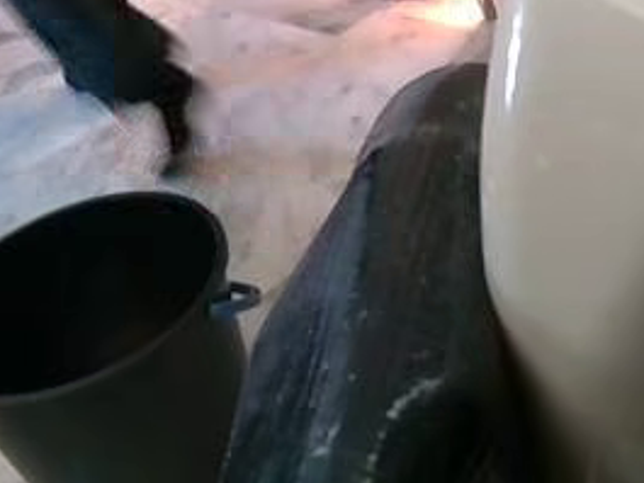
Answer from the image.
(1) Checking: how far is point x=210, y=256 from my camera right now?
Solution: 1063 mm
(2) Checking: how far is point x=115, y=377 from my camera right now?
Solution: 904 mm
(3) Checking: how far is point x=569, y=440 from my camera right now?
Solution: 62 mm
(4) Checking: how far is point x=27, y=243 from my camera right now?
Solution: 1101 mm
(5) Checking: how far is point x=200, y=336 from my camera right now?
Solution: 937 mm
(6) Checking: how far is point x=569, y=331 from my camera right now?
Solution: 59 mm
